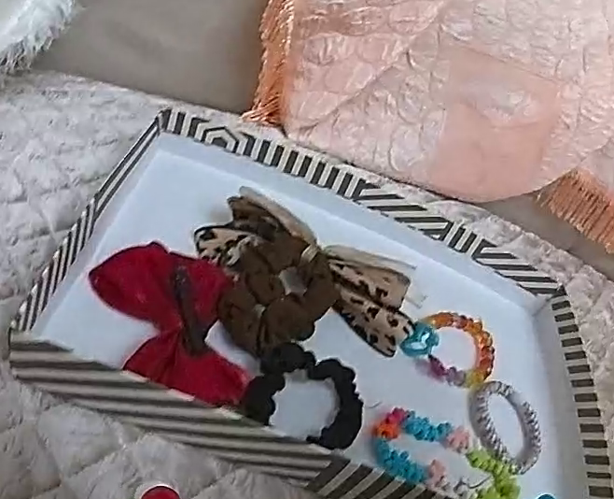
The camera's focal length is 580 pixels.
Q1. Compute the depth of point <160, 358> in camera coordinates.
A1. 9.9 in

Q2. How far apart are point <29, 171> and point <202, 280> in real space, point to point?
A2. 6.1 in

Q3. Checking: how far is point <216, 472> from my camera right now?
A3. 9.4 in

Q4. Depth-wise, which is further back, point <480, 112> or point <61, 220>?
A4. point <480, 112>

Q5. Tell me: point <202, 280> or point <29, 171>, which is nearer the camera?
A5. point <202, 280>

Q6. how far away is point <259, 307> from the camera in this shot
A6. 11.6 in

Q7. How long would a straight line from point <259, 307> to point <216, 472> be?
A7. 3.5 in

